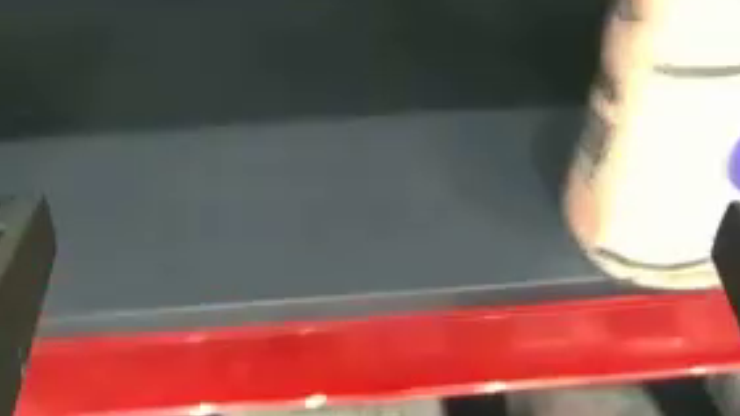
In camera coordinates, the rail near (354, 348) has a depth of 14 inches.
In camera coordinates, the spot at (277, 298) has a depth of 14 inches.
In camera coordinates, the spot at (233, 135) has a depth of 18 inches.
In camera coordinates, the spot at (607, 388) has a depth of 30 inches.
In camera coordinates, the spot at (551, 114) has a depth of 19 inches.
In camera coordinates, the spot at (193, 111) has a depth of 18 inches.
